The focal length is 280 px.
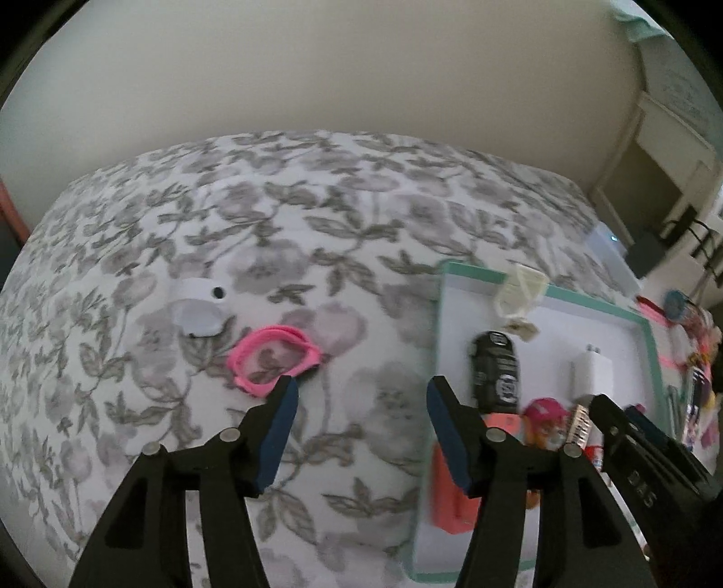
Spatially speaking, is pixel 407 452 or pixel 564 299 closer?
pixel 407 452

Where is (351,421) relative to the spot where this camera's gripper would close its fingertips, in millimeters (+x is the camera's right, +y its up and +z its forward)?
(-6, -42, 52)

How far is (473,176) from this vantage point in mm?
337

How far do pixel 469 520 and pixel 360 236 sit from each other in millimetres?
253

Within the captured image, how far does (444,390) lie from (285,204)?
0.863ft

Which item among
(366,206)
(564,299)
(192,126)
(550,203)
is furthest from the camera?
(192,126)

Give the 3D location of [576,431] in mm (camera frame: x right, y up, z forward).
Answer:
(174, -97, 157)

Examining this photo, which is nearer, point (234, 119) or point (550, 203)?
point (550, 203)

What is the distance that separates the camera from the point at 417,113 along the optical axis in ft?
1.24

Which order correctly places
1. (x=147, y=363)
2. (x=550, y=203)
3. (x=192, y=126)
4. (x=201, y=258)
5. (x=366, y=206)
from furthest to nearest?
1. (x=192, y=126)
2. (x=550, y=203)
3. (x=366, y=206)
4. (x=201, y=258)
5. (x=147, y=363)

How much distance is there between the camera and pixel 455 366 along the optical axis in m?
0.20

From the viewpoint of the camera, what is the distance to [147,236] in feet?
0.86

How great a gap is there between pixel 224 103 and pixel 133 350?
1.478 ft

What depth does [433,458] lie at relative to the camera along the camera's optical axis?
15.8 cm

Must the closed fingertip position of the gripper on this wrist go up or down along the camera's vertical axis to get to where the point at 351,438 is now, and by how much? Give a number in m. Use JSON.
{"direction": "down", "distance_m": 0.053}

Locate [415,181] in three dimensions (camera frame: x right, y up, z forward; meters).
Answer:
(0.069, 0.163, 0.318)

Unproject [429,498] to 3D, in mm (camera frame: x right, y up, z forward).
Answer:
(47, -127, 153)

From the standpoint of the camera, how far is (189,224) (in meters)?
0.27

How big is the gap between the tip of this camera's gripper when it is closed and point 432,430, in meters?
0.07

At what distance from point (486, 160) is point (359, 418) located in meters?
0.42

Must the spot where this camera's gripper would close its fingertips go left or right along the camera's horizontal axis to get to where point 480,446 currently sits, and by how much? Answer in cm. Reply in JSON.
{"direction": "right", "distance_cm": 3.7}

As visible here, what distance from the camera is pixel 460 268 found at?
8.56 inches

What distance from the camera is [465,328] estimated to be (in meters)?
0.22

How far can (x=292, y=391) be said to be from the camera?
0.352 feet

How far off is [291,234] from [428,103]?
344mm

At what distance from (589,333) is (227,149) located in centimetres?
56.0

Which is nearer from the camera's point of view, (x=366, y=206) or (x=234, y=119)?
(x=366, y=206)
